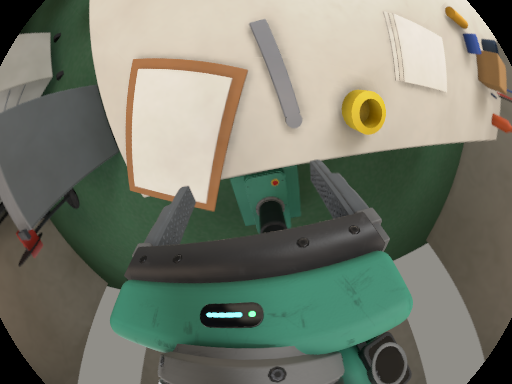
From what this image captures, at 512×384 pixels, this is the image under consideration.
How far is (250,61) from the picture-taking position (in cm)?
27.1

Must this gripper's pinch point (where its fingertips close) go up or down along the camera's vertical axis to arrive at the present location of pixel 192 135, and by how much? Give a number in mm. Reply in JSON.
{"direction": "up", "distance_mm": 113}

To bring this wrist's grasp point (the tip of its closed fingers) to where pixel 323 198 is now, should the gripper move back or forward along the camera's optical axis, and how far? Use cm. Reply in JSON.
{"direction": "back", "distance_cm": 3.1}

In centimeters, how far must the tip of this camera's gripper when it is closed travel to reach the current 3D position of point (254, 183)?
89.8

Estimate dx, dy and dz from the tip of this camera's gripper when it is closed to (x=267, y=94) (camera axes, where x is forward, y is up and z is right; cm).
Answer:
(15.8, 19.0, 2.9)

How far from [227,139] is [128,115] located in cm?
25.6

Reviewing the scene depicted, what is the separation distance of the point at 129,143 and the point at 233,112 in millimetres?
275

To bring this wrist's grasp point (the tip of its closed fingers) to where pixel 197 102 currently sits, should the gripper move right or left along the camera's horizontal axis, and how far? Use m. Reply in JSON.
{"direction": "left", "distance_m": 0.112}

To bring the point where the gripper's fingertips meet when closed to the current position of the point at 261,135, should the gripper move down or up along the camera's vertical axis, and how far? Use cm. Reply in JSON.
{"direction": "up", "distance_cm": 11.4}

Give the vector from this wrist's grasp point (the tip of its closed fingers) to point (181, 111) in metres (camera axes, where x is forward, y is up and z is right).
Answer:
(0.157, 0.160, -0.150)

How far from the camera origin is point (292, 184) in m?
1.187

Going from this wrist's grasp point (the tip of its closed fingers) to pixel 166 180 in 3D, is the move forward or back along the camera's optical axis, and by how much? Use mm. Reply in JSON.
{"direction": "forward", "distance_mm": 244}

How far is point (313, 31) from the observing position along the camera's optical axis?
0.751 ft

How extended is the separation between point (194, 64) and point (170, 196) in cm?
33.3

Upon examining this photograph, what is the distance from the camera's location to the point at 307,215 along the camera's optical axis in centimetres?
152.4

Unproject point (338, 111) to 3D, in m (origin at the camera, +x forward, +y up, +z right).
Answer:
(0.327, 0.182, 0.186)

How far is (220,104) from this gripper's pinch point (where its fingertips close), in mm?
237

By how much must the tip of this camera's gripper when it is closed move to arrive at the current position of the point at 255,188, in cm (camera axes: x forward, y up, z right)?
(91.7, 1.3, 0.3)

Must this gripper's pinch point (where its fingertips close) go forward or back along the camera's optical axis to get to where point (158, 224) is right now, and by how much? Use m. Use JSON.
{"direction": "back", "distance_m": 0.045}

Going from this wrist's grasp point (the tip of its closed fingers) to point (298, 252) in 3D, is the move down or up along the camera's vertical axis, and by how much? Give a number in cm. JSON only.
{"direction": "down", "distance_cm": 2.9}
